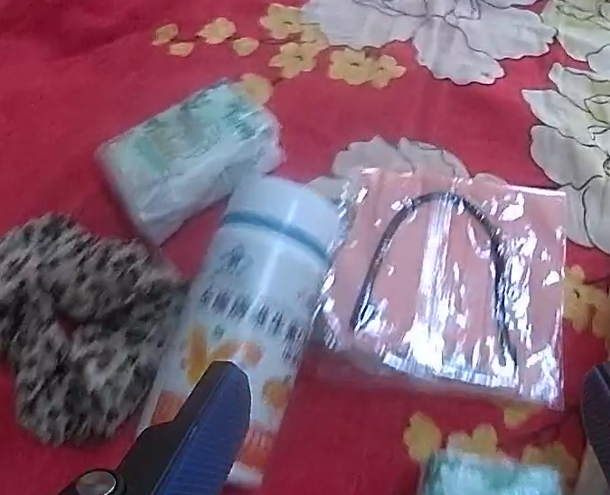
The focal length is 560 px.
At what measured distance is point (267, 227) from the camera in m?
0.20

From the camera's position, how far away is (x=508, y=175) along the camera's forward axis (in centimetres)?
24.7

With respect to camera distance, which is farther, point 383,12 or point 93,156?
point 383,12

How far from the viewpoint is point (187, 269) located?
238mm

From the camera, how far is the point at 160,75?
29.7 centimetres

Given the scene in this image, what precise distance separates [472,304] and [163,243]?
0.14 m

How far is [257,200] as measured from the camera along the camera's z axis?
0.21 meters

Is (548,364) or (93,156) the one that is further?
(93,156)

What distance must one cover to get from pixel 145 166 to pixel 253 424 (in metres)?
0.12

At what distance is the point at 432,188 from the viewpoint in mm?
226

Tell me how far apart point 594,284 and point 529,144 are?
77 millimetres

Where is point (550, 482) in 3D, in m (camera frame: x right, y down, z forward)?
(0.080, 0.082, 0.166)

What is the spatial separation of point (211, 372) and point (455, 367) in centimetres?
11.0

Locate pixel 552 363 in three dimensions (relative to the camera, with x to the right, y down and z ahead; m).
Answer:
(0.093, 0.046, 0.195)

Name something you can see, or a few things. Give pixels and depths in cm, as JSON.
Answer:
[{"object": "bagged pink cloth", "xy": [446, 296], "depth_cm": 20.4}]

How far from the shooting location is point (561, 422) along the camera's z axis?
0.20 meters

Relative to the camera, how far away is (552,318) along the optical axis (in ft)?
0.66

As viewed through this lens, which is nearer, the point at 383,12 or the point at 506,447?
the point at 506,447
